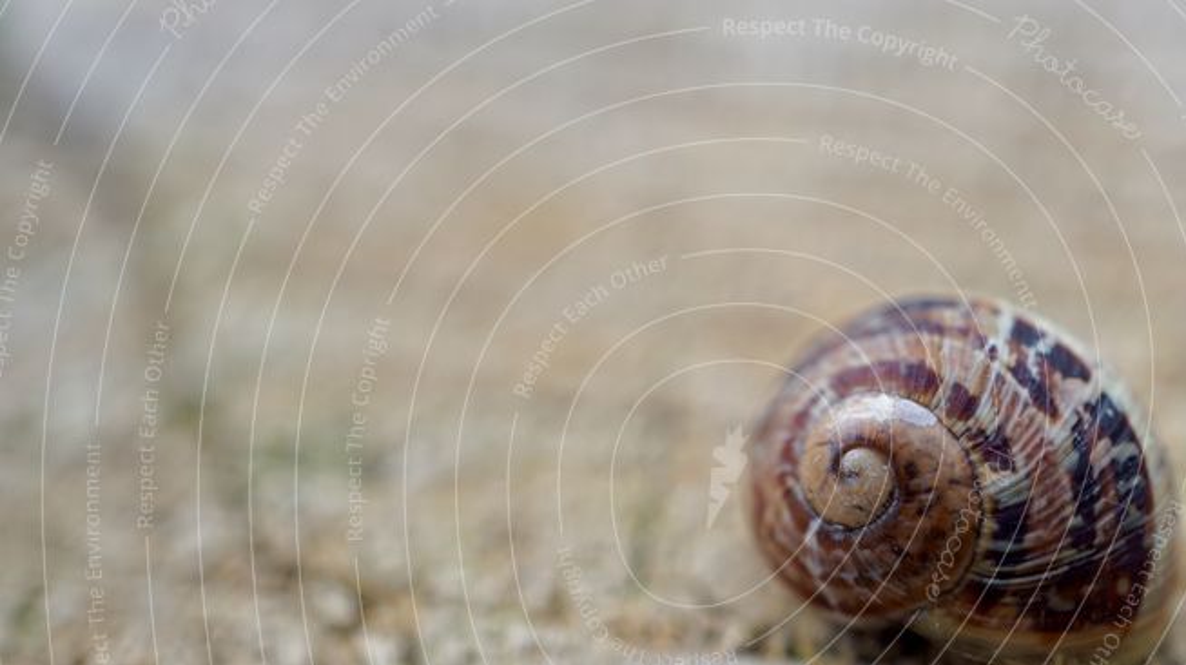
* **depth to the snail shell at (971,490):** 11 centimetres
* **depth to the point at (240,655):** 12 centimetres
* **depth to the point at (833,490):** 11 centimetres
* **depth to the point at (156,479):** 13 centimetres
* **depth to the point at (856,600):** 11 centimetres
